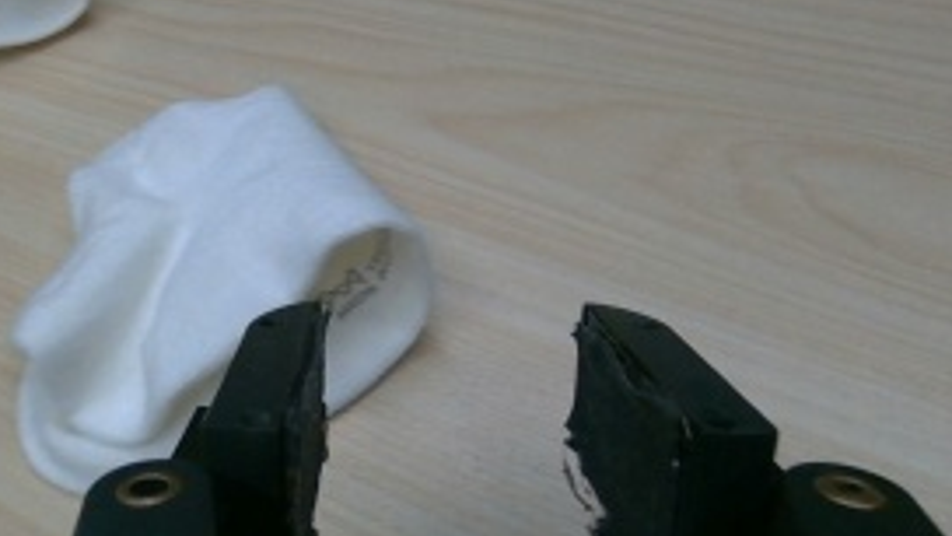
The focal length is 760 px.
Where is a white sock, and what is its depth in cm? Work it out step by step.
Position in the image: (239, 222)
Edge pixels: (15, 332), (399, 213)
Size in pixels = sqrt((399 - 15)^2 + (332 - 213)^2) = 402 px
Actual size ≈ 8.5 cm
Distance = focal length * actual size / size in pixels = 760 * 8.5 / 402 = 16.1 cm
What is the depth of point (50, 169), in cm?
21.2
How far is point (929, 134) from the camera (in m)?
0.182
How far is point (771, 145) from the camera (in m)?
0.186
